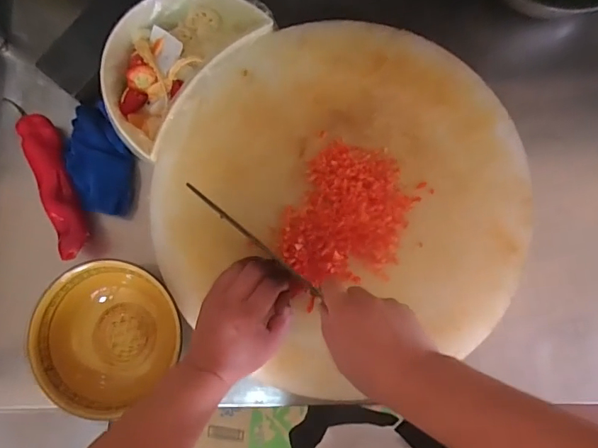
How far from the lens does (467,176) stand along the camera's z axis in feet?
1.804

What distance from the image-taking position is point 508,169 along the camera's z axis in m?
0.548

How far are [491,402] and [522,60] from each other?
1.797 ft

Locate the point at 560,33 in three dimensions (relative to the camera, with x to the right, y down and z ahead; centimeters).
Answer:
(38.6, -28.1, 66.3)

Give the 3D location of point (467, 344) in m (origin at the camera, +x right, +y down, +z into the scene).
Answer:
(0.199, 0.143, 0.532)

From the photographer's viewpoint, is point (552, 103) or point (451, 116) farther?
point (552, 103)

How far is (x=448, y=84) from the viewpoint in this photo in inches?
22.31

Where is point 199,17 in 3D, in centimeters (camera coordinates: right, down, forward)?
(-14.4, -29.8, 64.8)

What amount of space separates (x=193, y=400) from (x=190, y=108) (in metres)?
0.346

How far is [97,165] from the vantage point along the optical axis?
59.5 cm

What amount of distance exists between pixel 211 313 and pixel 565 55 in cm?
62.9

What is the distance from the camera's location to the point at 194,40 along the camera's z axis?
64.4cm

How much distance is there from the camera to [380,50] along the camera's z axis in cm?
58.7

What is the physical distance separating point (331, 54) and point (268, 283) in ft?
1.014

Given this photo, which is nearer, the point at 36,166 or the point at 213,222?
the point at 213,222

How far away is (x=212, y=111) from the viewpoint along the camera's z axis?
564 mm

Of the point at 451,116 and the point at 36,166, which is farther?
the point at 36,166

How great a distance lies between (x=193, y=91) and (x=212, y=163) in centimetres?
10.3

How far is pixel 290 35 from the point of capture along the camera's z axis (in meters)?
0.586

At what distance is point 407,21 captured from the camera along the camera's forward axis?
2.042 feet

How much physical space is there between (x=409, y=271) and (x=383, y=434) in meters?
0.185
